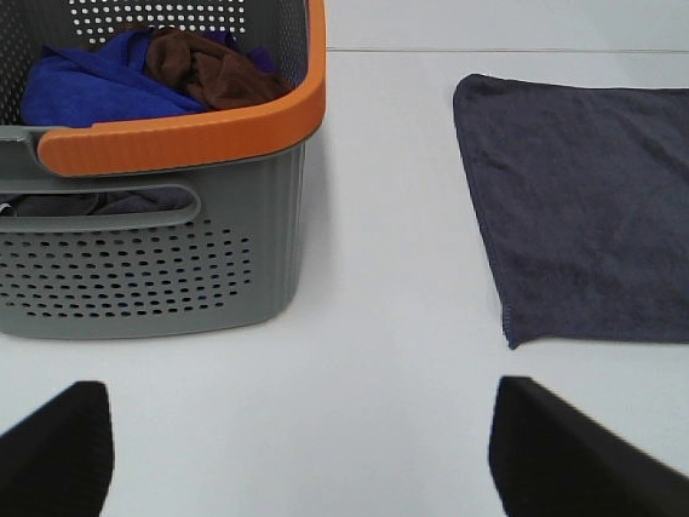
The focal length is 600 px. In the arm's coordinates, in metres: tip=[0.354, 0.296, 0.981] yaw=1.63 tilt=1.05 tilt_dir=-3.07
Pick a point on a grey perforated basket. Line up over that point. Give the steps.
Grey perforated basket: pixel (133, 265)
Where the gripper would land: below the picture
Gap right in the picture ≈ -0.100 m
Gap up in the picture ≈ 0.176 m
Picture right, in the arm's axes = (cos(yaw), sin(yaw)) = (cos(1.63), sin(1.63)) = (-0.059, 0.998)
Picture up, in the arm's axes = (-sin(yaw), cos(yaw)) = (-0.998, -0.059)
Move = gap right * picture right + gap up * picture up = -0.100 * (-0.059, 0.998) + 0.176 * (-0.998, -0.059) = (-0.170, -0.110) m
Target = tip + move = (0.354, 0.296) + (-0.170, -0.110) = (0.184, 0.186) m
Length of the move = sqrt((-0.170)^2 + (-0.110)^2) = 0.202 m
Lined up to begin with (within 0.02 m)? 0.202 >= 0.02, so no
